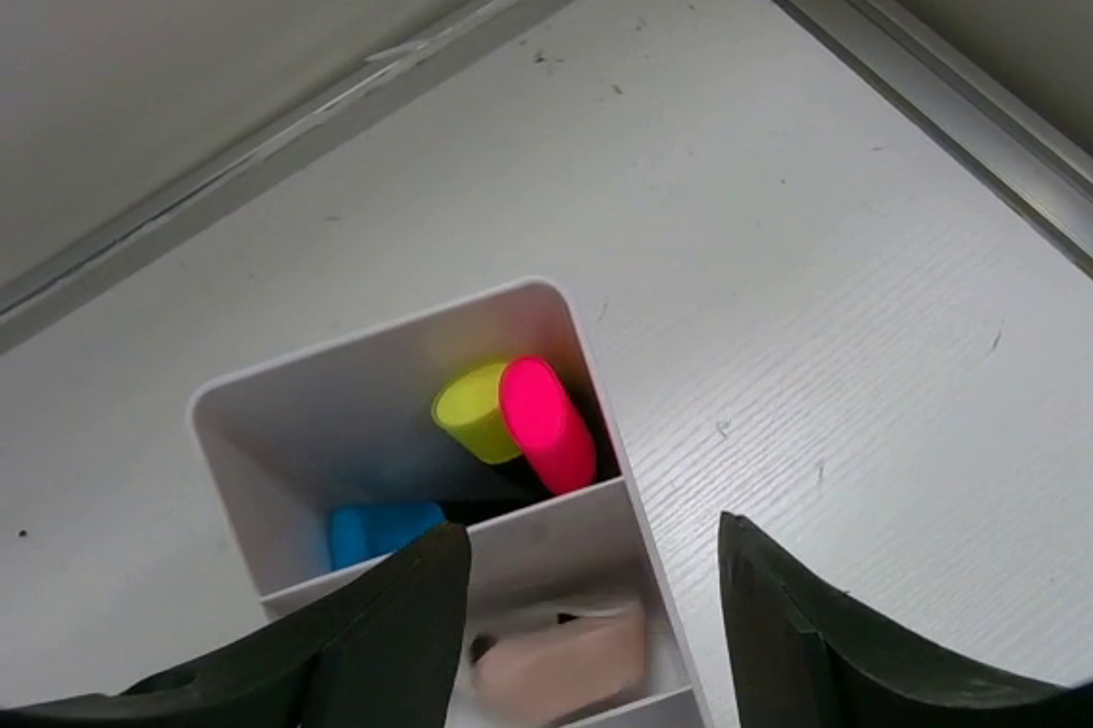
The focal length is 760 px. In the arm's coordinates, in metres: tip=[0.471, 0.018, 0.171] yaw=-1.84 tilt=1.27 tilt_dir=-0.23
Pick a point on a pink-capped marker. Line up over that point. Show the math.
Pink-capped marker: pixel (543, 420)
Spot straight below the gripper: (642, 625)
Error right in the picture: about -0.014 m
Error up in the picture: about 0.031 m
Picture right, in the arm's axes = (cos(yaw), sin(yaw)) = (cos(-1.84), sin(-1.84)) = (-0.266, -0.964)
Picture up, in the arm's axes = (-sin(yaw), cos(yaw)) = (0.964, -0.266)
Move = error right * picture right + error up * picture up = -0.014 * (-0.266, -0.964) + 0.031 * (0.964, -0.266) = (0.034, 0.005) m
Goal = tip + move = (0.471, 0.018) + (0.034, 0.005) = (0.505, 0.023) m
Length of the move = sqrt(0.034^2 + 0.005^2) = 0.034 m
Already lined up (within 0.02 m)? 0.034 >= 0.02, so no
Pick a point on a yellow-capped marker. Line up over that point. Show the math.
Yellow-capped marker: pixel (472, 411)
Spot straight below the gripper: (642, 625)
Error right in the picture: about -0.037 m
Error up in the picture: about 0.044 m
Picture right, in the arm's axes = (cos(yaw), sin(yaw)) = (cos(-1.84), sin(-1.84)) = (-0.266, -0.964)
Picture up, in the arm's axes = (-sin(yaw), cos(yaw)) = (0.964, -0.266)
Move = error right * picture right + error up * picture up = -0.037 * (-0.266, -0.964) + 0.044 * (0.964, -0.266) = (0.052, 0.024) m
Goal = tip + move = (0.471, 0.018) + (0.052, 0.024) = (0.523, 0.042) m
Length of the move = sqrt(0.052^2 + 0.024^2) = 0.057 m
Already lined up (within 0.02 m)? 0.057 >= 0.02, so no
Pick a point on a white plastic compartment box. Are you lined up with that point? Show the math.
White plastic compartment box: pixel (366, 420)
Spot straight below the gripper: (642, 625)
Error right in the picture: about -0.067 m
Error up in the picture: about 0.045 m
Picture right, in the arm's axes = (cos(yaw), sin(yaw)) = (cos(-1.84), sin(-1.84)) = (-0.266, -0.964)
Picture up, in the arm's axes = (-sin(yaw), cos(yaw)) = (0.964, -0.266)
Move = error right * picture right + error up * picture up = -0.067 * (-0.266, -0.964) + 0.045 * (0.964, -0.266) = (0.061, 0.053) m
Goal = tip + move = (0.471, 0.018) + (0.061, 0.053) = (0.532, 0.071) m
Length of the move = sqrt(0.061^2 + 0.053^2) = 0.081 m
Lined up (within 0.02 m)? 0.081 >= 0.02, so no
